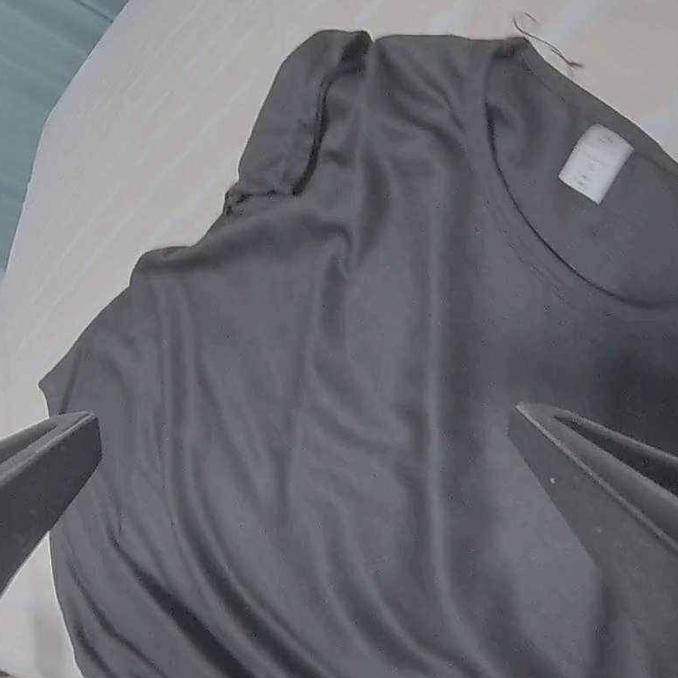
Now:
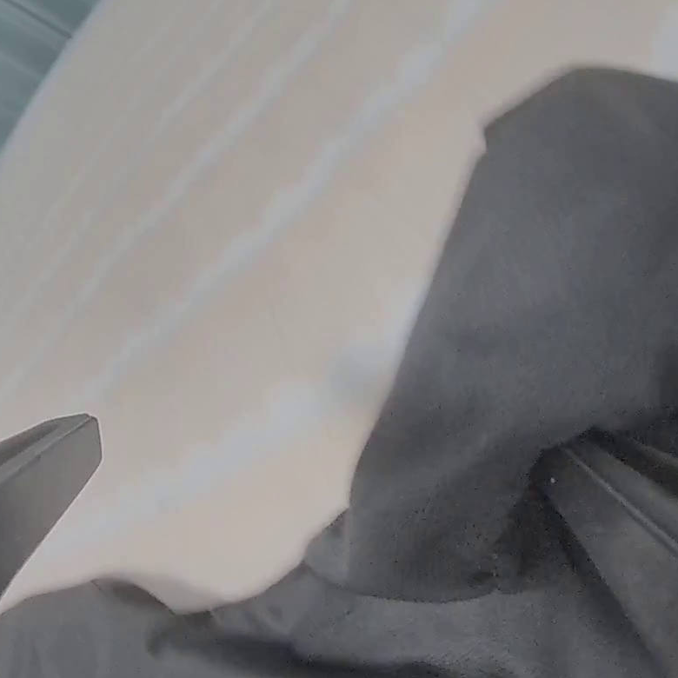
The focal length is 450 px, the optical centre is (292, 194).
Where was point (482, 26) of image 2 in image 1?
[313, 17]
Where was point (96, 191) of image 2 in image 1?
[147, 113]
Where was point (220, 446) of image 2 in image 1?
[205, 187]
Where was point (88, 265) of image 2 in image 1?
[142, 149]
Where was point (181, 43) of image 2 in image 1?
[199, 26]
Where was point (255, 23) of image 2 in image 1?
[237, 16]
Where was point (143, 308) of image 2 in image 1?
[175, 153]
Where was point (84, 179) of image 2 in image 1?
[138, 109]
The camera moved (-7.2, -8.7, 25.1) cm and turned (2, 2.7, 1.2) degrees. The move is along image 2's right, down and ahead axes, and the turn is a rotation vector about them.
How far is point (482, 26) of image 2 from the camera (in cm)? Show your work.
In image 1: (313, 17)
Lens distortion: too large to triangulate
Estimated depth ≈ 15.2 cm
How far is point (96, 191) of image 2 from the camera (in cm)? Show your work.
In image 1: (147, 113)
Lens distortion: too large to triangulate
Estimated depth ≈ 36.4 cm
